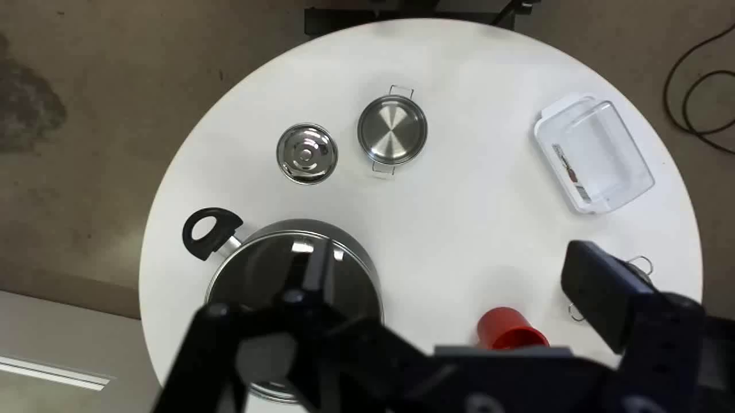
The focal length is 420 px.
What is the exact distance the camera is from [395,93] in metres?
0.642

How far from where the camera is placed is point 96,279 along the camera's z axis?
1.498 metres

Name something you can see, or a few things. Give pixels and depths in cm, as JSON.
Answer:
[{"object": "loose lid", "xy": [306, 154], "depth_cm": 65.2}, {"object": "shallow open steel pot", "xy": [393, 131], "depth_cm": 62.8}]

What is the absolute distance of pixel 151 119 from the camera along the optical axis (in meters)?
1.383

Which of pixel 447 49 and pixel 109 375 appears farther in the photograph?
pixel 109 375

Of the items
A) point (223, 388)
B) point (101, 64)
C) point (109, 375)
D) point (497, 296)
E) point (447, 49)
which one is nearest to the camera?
point (223, 388)

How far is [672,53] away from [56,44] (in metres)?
1.989

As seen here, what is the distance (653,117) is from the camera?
143.1 centimetres

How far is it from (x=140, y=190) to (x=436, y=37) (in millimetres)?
1206

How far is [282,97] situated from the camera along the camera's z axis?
64.4cm

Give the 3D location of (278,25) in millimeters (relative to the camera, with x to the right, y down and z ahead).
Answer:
(-284, -571, 1315)

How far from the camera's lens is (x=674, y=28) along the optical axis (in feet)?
4.484

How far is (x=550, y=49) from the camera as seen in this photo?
625 mm

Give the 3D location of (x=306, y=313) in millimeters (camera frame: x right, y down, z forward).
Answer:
(-16, 27, 109)

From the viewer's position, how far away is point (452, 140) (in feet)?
2.135

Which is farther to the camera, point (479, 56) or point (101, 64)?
point (101, 64)

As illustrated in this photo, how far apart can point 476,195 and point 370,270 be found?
218 millimetres

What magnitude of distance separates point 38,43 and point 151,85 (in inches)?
14.66
